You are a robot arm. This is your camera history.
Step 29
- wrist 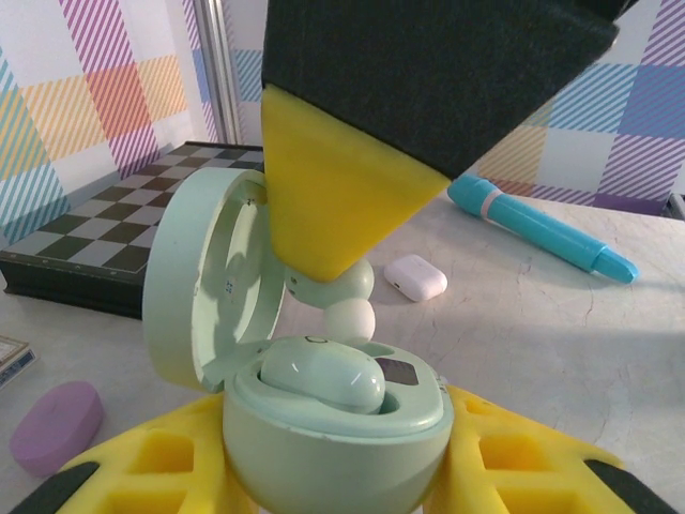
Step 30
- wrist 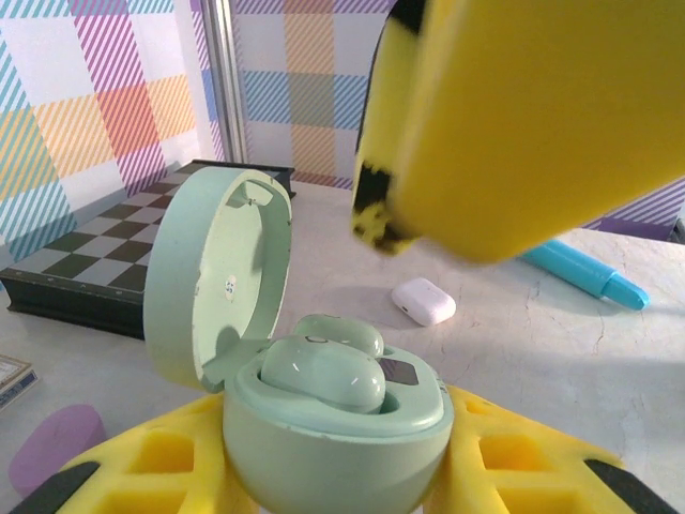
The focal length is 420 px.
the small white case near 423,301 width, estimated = 2.2 inches
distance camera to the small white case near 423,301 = 15.5 inches
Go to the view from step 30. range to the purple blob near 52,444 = 10.4 inches
